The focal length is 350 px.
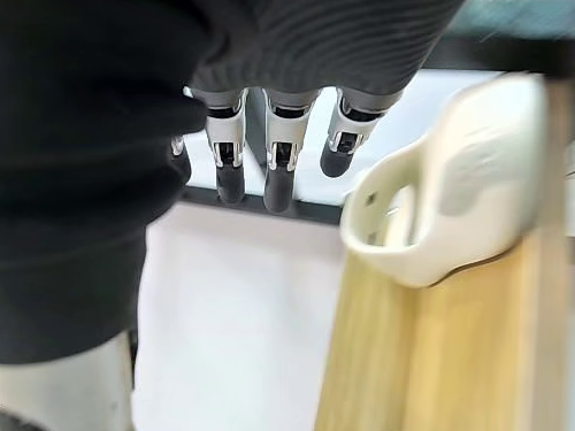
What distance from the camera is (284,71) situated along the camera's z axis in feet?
0.25

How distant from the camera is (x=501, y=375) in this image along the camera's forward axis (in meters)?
0.13

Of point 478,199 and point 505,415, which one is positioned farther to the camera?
point 478,199

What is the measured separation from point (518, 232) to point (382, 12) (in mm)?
162

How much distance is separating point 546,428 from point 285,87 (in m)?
0.14

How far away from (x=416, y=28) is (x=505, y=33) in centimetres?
15.8

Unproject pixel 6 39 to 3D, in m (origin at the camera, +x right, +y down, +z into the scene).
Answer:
(-0.028, -0.018, 0.032)

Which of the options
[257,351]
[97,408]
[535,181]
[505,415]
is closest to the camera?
[97,408]

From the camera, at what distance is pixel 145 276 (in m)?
0.47

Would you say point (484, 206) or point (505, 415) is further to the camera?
point (484, 206)

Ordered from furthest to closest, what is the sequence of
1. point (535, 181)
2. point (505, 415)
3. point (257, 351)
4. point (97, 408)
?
1. point (257, 351)
2. point (535, 181)
3. point (505, 415)
4. point (97, 408)

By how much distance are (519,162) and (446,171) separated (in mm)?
29

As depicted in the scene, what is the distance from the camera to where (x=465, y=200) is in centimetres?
17.8

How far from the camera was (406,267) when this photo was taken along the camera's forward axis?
251 mm

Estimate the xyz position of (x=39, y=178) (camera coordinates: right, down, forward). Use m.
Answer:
(-0.032, -0.005, 0.041)

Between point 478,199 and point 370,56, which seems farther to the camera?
point 478,199

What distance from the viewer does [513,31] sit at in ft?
0.60

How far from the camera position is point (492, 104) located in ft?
0.56

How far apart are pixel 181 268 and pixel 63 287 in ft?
1.41

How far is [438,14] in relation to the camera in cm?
6.3

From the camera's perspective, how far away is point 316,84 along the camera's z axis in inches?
3.28

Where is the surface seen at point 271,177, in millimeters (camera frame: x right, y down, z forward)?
(-8, -18, 166)

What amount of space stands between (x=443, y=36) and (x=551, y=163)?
0.277 feet
